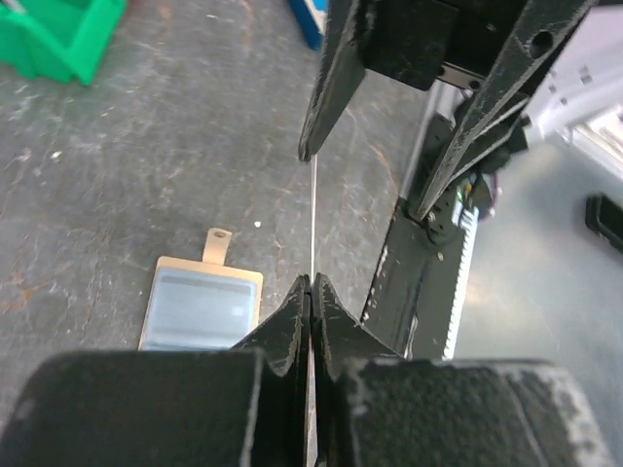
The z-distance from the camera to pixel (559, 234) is 620mm.
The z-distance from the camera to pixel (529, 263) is 569mm.
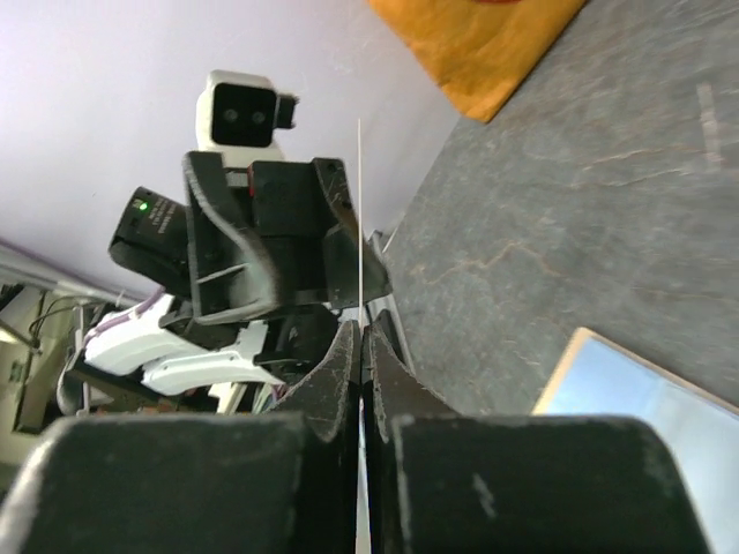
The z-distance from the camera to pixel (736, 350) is 214mm.
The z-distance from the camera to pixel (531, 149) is 431mm.
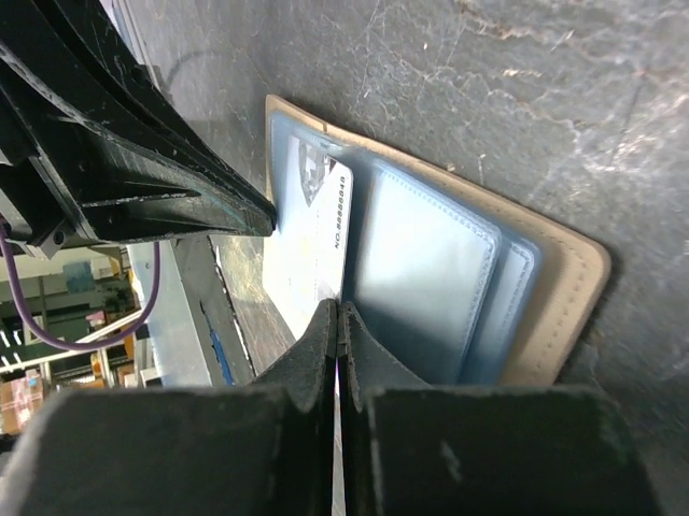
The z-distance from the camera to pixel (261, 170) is 223mm.
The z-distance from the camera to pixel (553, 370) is 94mm.
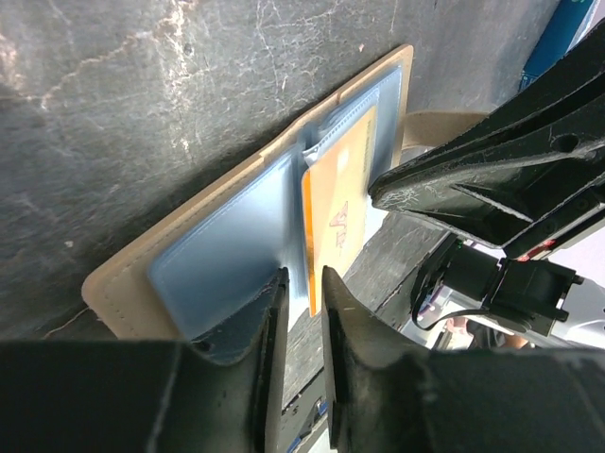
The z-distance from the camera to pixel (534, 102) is 162mm.
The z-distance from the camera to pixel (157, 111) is 83mm.
